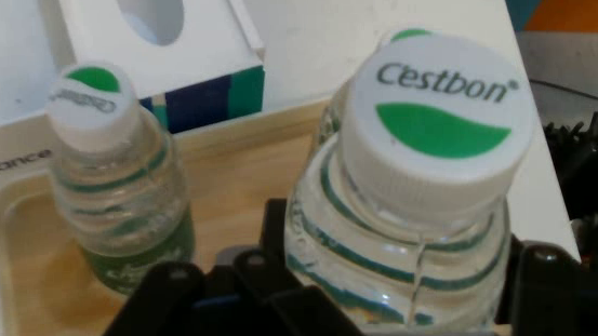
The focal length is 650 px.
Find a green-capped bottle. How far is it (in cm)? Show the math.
Pixel: (118, 176)
Edge pixels: (56, 204), (172, 139)
Apparent span = sqrt((172 - 56)**2 + (204 - 139)**2) = 133 px
Actual span ~ 5.6 cm
Depth = focal length * actual span / apparent span = 650 * 5.6 / 133 = 27.4 cm
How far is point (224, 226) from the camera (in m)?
0.41
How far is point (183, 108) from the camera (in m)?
0.40
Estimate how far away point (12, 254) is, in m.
0.40
